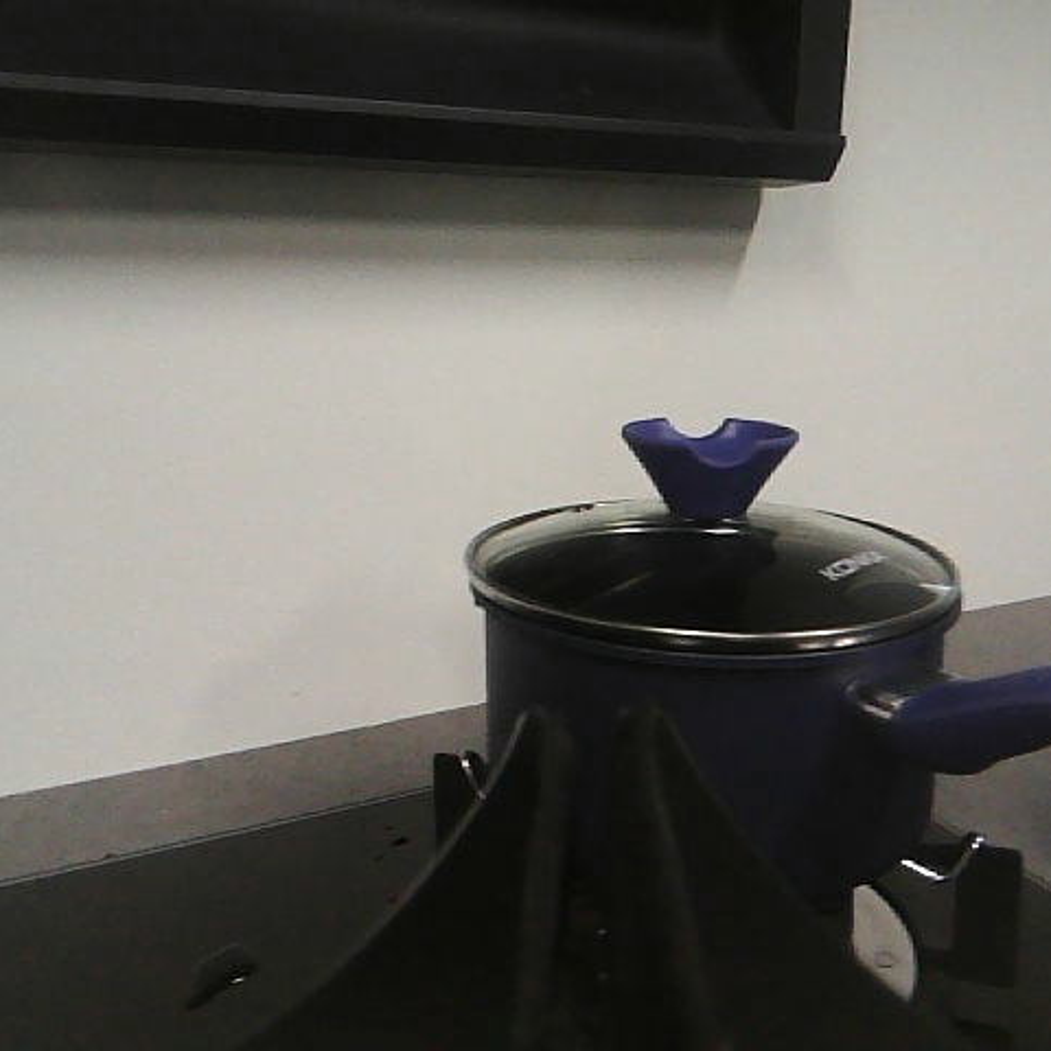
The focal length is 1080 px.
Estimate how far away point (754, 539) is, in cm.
37.5
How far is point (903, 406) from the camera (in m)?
0.732
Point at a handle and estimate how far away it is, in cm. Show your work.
Pixel: (708, 476)
Edges: (710, 434), (710, 517)
Size in pixels = 517 - 434 = 83 px
True size: about 2.9 cm
Depth = focal length * true size / size in pixels = 1080 * 2.9 / 83 = 37.7 cm
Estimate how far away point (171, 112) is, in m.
0.449
